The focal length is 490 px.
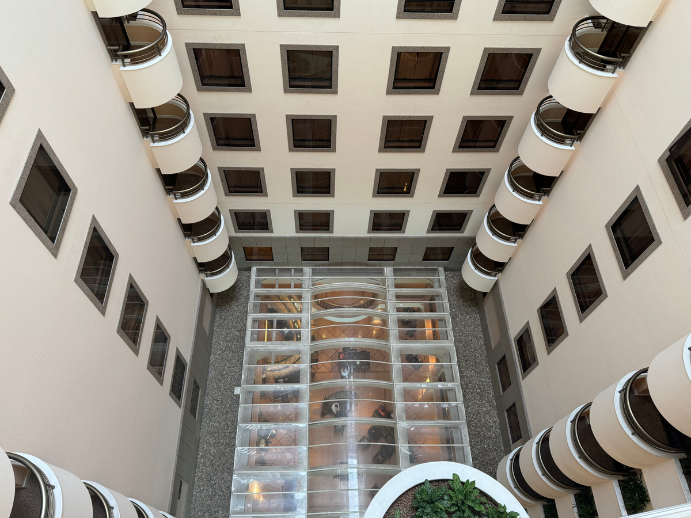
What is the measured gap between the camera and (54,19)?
27.3 feet

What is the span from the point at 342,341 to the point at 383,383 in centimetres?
195

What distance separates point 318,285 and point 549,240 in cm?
798

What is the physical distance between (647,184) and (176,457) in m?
13.2

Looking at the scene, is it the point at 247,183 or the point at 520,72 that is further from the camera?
the point at 247,183

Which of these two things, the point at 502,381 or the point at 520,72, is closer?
the point at 520,72

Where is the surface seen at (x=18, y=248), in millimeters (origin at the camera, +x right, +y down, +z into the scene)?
(-4789, -147, 7234)

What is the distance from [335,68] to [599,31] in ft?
20.8

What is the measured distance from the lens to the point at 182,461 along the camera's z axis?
1396 centimetres

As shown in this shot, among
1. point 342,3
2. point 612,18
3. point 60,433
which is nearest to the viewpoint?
point 60,433

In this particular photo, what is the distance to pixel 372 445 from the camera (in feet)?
47.5

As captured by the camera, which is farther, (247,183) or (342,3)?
(247,183)

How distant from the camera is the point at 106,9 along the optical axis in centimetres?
959

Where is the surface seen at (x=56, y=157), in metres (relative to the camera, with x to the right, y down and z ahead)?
(-4.88, -1.71, 8.35)

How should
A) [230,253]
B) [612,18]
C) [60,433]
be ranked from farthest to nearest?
[230,253]
[612,18]
[60,433]

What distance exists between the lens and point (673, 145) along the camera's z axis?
9.20 metres

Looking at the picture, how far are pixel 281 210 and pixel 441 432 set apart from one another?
873 centimetres

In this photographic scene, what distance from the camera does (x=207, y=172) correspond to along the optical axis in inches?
553

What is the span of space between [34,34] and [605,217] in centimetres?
1156

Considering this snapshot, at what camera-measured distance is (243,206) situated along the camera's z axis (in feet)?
54.0

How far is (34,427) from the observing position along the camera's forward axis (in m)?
7.55

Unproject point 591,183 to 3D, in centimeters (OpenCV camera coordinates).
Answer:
(586, -179, 1180)

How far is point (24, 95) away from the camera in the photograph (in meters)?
7.46
